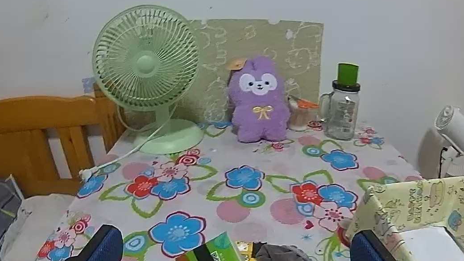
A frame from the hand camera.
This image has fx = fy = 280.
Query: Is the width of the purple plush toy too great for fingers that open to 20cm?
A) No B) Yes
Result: A
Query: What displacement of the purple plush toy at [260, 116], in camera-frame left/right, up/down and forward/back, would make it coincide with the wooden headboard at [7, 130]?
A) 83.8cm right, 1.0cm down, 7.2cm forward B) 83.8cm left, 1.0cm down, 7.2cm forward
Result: B
